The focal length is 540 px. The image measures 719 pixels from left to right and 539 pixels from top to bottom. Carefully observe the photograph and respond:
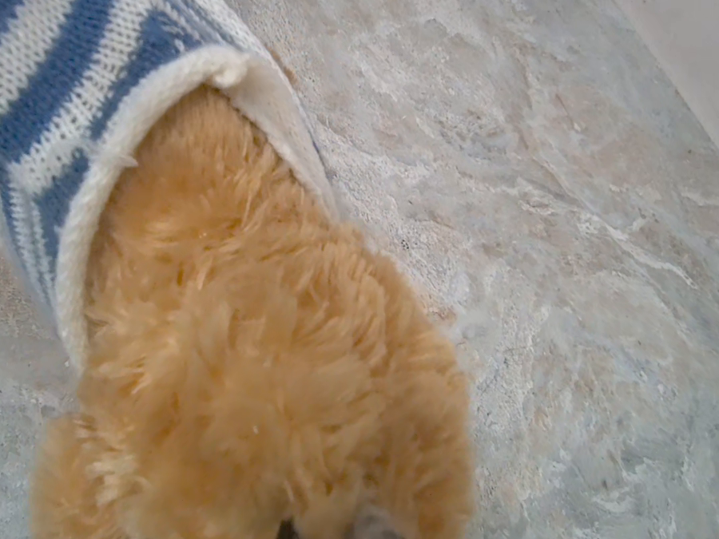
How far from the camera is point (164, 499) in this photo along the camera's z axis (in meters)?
0.103

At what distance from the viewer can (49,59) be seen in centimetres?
11.5

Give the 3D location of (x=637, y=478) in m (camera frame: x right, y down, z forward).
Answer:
(0.170, 0.120, 0.360)

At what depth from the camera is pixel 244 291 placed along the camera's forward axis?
11.3 cm

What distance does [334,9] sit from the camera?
0.363 m

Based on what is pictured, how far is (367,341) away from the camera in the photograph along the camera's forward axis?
0.373ft

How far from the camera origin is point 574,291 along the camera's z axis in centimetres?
38.6

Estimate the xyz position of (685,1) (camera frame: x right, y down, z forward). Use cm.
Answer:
(31.2, -24.3, 53.5)

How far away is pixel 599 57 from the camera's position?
0.500 meters

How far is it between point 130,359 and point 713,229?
20.44 inches

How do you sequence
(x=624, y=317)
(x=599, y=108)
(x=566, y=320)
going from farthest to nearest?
(x=599, y=108)
(x=624, y=317)
(x=566, y=320)

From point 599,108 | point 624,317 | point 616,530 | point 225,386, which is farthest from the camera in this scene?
point 599,108

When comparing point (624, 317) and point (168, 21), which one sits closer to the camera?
point (168, 21)

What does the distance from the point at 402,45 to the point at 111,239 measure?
31.1cm

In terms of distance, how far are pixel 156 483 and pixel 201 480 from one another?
11 millimetres

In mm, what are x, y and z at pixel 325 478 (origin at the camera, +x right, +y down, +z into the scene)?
(-6, 33, 93)

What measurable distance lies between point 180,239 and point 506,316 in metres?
0.267

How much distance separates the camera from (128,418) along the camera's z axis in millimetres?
110

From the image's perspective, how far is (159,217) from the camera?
12.2 centimetres

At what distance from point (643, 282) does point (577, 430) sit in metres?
0.136

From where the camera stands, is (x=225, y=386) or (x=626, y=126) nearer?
(x=225, y=386)

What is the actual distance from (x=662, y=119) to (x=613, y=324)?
229 millimetres

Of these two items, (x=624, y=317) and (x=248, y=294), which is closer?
(x=248, y=294)
